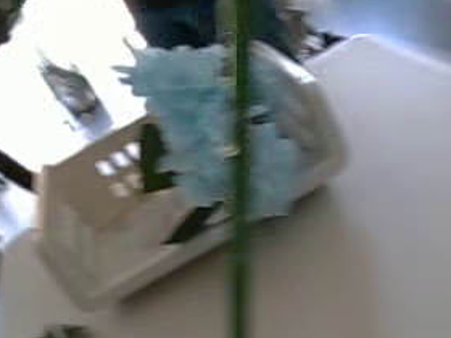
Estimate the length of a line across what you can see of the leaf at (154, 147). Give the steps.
Actual size ~ 7.9 cm
Edges: (152, 124), (158, 190)
Size in pixels = sqrt((158 - 152)**2 + (190 - 124)**2) = 66 px
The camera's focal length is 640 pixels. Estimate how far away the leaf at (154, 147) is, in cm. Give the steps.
Depth = focal length * actual size / size in pixels = 640 * 7.9 / 66 = 76.6 cm
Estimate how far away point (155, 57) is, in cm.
70.9
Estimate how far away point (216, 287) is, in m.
0.698
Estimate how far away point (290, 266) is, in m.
0.670
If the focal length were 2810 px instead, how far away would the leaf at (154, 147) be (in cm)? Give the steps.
Depth = focal length * actual size / size in pixels = 2810 * 7.9 / 66 = 336.3 cm
